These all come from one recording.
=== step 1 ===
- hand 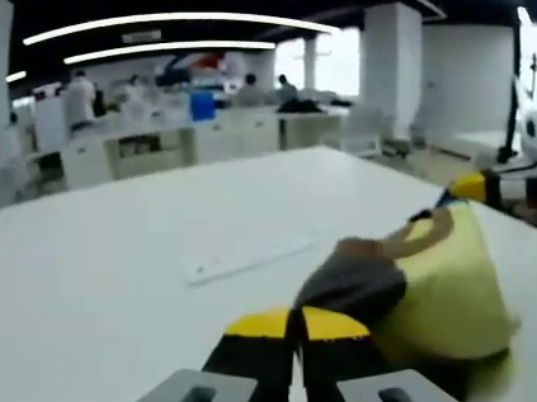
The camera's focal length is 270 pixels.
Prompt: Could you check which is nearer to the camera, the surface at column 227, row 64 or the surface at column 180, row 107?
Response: The surface at column 180, row 107 is closer.

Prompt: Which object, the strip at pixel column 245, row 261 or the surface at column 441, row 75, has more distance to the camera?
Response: I'd go with the surface at column 441, row 75.

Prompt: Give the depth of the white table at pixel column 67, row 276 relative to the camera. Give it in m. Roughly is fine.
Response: It's about 0.4 metres away.

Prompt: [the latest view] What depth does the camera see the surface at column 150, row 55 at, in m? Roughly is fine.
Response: It's about 5.0 metres away.

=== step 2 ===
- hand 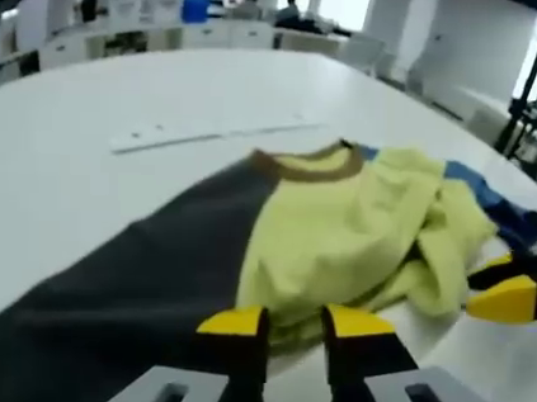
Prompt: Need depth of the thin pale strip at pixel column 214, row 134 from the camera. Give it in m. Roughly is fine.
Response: Around 0.3 metres.

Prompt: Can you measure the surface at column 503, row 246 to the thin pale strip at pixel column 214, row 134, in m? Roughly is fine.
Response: Close to 0.4 metres.

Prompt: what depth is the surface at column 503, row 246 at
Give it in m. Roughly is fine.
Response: 0.2 metres, roughly.

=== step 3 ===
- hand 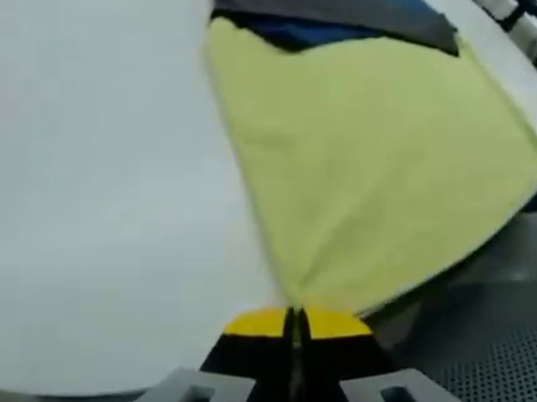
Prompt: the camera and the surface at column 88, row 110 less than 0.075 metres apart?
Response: Nope

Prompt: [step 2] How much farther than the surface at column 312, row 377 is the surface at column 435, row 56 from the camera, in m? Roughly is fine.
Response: Roughly 3.1 metres.

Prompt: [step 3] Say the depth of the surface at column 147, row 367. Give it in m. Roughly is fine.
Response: Somewhere near 0.1 metres.

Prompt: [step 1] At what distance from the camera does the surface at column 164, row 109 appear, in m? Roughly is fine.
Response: 2.1 metres, roughly.

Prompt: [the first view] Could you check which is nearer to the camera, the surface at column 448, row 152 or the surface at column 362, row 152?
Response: the surface at column 362, row 152

